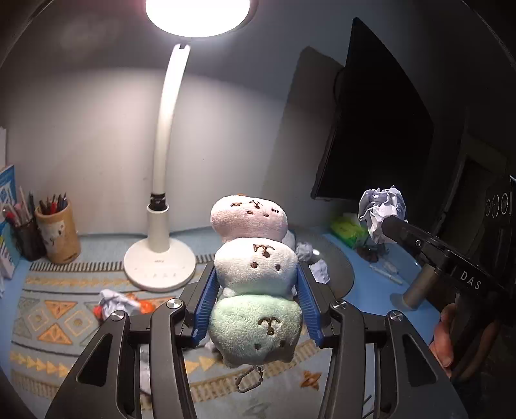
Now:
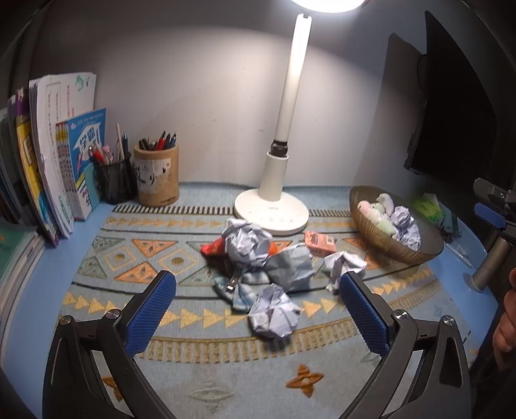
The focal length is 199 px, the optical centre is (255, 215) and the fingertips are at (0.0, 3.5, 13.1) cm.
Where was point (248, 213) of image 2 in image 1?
[134, 270]
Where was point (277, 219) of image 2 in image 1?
[161, 274]
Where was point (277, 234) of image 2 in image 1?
[159, 291]
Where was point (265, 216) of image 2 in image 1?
[149, 272]
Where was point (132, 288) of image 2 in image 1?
[49, 347]
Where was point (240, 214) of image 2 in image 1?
[127, 272]
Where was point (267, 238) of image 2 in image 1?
[135, 307]
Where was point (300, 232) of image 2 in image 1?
[185, 285]
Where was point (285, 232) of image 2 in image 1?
[167, 288]
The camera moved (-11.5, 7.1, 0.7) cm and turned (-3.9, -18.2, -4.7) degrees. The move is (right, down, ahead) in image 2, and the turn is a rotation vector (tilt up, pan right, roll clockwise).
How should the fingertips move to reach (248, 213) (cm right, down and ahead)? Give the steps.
Same point in image 1: (134, 270)
Lens distortion: too large to triangulate
Depth ≈ 37.7 cm
Right of the camera = (x - centre x) × depth / focal length = (248 - 255) × 37.7 / 199 = -1.3 cm
Down from the camera = (y - centre y) × depth / focal length = (213 - 215) × 37.7 / 199 = -0.4 cm
Offset = (right, down, depth) - fingertips = (-1.3, -0.4, 37.7) - (0.0, 3.5, 13.1) = (-1.3, -3.9, 24.6) cm
Between the fingers? no
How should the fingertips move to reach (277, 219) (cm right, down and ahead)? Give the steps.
Same point in image 1: (161, 274)
Lens distortion: too large to triangulate
Depth ≈ 37.7 cm
Right of the camera = (x - centre x) × depth / focal length = (277 - 255) × 37.7 / 199 = 4.2 cm
Down from the camera = (y - centre y) × depth / focal length = (219 - 215) × 37.7 / 199 = 0.8 cm
Offset = (right, down, depth) - fingertips = (4.2, 0.8, 37.7) - (0.0, 3.5, 13.1) = (4.2, -2.7, 24.6) cm
Between the fingers? no
